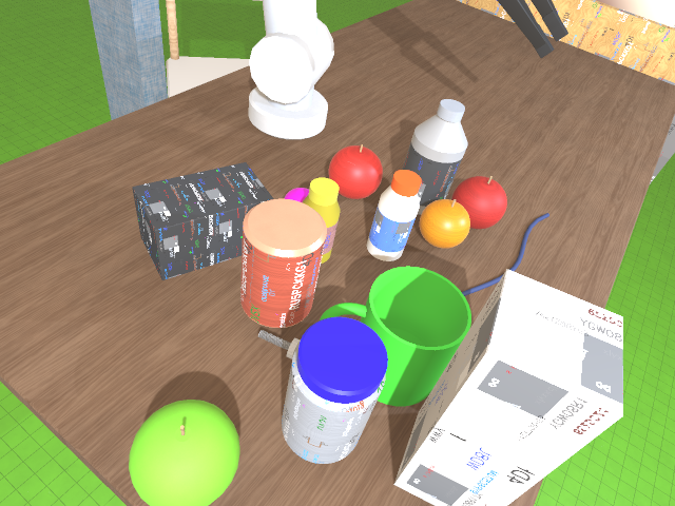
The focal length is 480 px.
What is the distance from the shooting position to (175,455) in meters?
0.314

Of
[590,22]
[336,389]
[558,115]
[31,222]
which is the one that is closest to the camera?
[336,389]

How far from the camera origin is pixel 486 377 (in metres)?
0.264

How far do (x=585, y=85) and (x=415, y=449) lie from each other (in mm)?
971

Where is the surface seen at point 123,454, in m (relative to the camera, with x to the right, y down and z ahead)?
(-0.165, 0.156, 0.373)

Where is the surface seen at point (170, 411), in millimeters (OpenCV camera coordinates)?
(-117, 111, 337)

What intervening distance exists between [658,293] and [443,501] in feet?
6.395

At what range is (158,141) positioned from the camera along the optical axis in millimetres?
655

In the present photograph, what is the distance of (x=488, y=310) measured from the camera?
0.985 feet

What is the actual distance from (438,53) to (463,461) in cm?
91.2

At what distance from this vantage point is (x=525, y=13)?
53.0 cm

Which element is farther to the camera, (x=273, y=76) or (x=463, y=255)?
(x=273, y=76)

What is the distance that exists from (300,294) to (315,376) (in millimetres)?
138

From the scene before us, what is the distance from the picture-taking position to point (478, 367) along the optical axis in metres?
0.261

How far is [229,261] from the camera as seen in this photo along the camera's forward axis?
527mm

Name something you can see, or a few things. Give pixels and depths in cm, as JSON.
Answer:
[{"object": "can", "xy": [281, 261], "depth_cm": 40.5}, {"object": "mug", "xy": [417, 320], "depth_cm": 47.9}, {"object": "bottle", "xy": [394, 216], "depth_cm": 51.9}]

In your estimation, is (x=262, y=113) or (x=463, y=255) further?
(x=262, y=113)

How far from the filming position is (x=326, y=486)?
0.382m
